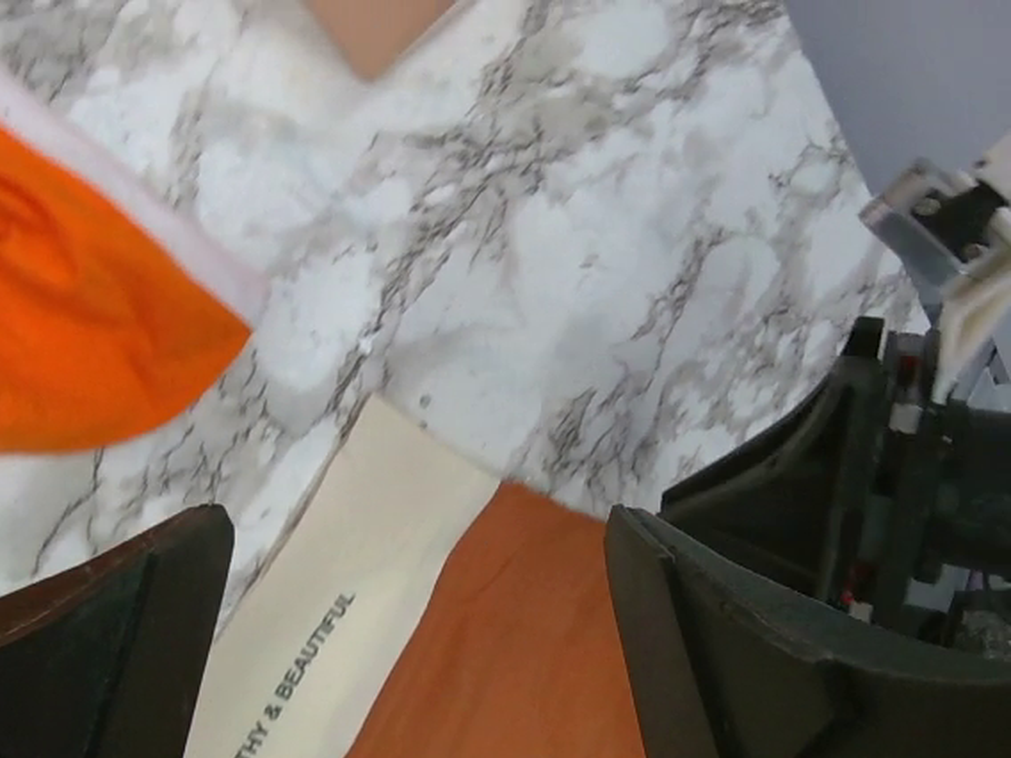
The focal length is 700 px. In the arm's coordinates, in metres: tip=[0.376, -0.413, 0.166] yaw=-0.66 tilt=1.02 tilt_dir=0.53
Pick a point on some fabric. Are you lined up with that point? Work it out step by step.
Fabric: at (36, 324)
Going straight down, the gripper lands at: (239, 496)
Gap right in the picture ~ -0.071 m
Gap up in the picture ~ 0.061 m
Picture right, in the arm's axes = (cos(yaw), sin(yaw)) = (cos(-0.66), sin(-0.66)) = (0.790, -0.613)
Picture up, in the arm's axes = (-sin(yaw), cos(yaw)) = (0.613, 0.790)
Move = gap right * picture right + gap up * picture up = -0.071 * (0.790, -0.613) + 0.061 * (0.613, 0.790) = (-0.019, 0.092) m
Target = tip + move = (0.376, -0.413) + (-0.019, 0.092) = (0.357, -0.321) m
Length of the move = sqrt((-0.019)**2 + 0.092**2) = 0.094 m
Lined up (within 0.02 m)? 0.094 >= 0.02, so no
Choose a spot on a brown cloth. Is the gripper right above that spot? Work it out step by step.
Brown cloth: at (499, 746)
Going straight down, the gripper lands at: (239, 496)
Gap right in the picture ~ 0.125 m
Gap up in the picture ~ -0.123 m
Picture right, in the arm's axes = (cos(yaw), sin(yaw)) = (cos(-0.66), sin(-0.66)) = (0.790, -0.613)
Picture up, in the arm's axes = (-sin(yaw), cos(yaw)) = (0.613, 0.790)
Move = gap right * picture right + gap up * picture up = 0.125 * (0.790, -0.613) + (-0.123) * (0.613, 0.790) = (0.023, -0.174) m
Target = tip + move = (0.376, -0.413) + (0.023, -0.174) = (0.399, -0.587) m
Length of the move = sqrt(0.023**2 + (-0.174)**2) = 0.176 m
Lined up (within 0.02 m)? 0.176 >= 0.02, so no
